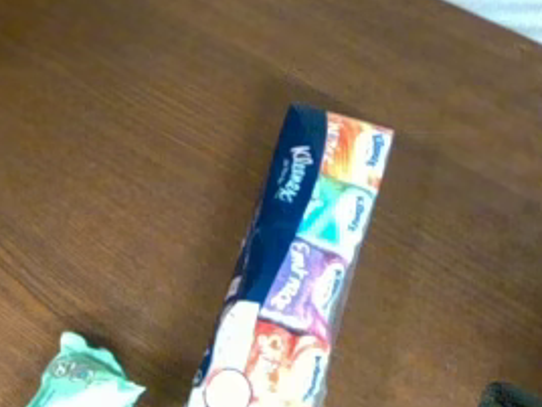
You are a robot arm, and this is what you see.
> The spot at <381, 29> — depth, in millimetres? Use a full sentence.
The range from the camera to the spot at <381, 29> is 585 mm.
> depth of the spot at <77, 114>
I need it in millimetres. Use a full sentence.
In this image, the depth of the spot at <77, 114> is roughly 506 mm.
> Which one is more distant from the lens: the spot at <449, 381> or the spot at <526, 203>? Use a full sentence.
When the spot at <449, 381> and the spot at <526, 203> are compared by camera distance, the farther is the spot at <526, 203>.
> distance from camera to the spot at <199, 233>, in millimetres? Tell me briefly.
The depth of the spot at <199, 233> is 474 mm.
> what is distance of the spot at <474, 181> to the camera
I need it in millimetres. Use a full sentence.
Seen from the camera, the spot at <474, 181> lies at a depth of 527 mm.
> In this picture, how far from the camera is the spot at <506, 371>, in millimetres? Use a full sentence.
By my estimate, the spot at <506, 371> is 463 mm from the camera.
